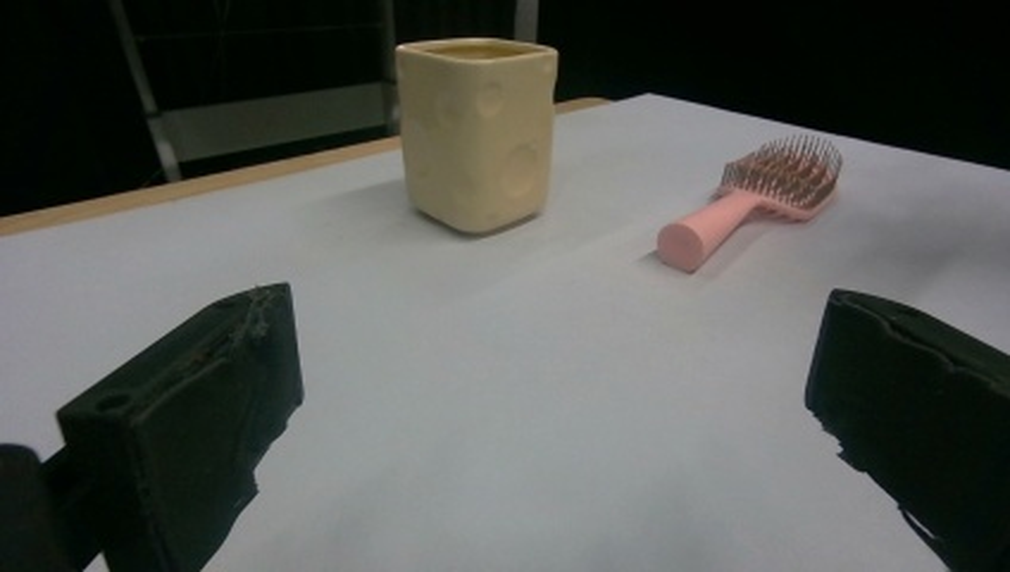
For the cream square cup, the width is 98 millimetres.
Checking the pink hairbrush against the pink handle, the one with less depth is the pink handle.
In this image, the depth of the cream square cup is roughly 286 millimetres.
